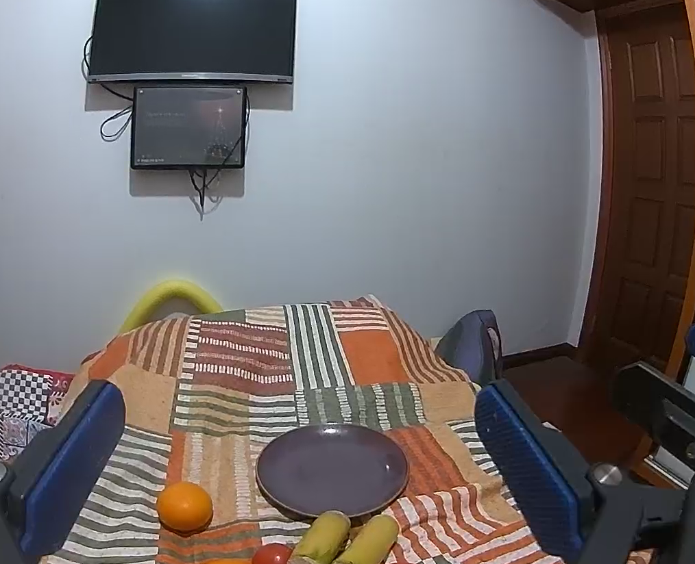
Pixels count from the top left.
The z-distance from the camera to the TV seen at (193, 27) is 1.18 metres.
The vector from the spot at pixel (63, 87) to the patchwork-covered table seen at (231, 356) has a length of 1.21 metres.
The patchwork-covered table seen at (231, 356) sits 0.73 metres from the camera.
In this image, the depth of the empty purple plate seen at (332, 469) is roughly 0.52 metres.
The camera sees the spot at pixel (543, 336) at a depth of 2.22 metres.
Between the spot at pixel (63, 87) and the spot at pixel (567, 324), the one that lies farther from the camera is the spot at pixel (567, 324).
Looking through the camera, the spot at pixel (301, 120) is about 1.47 metres away.
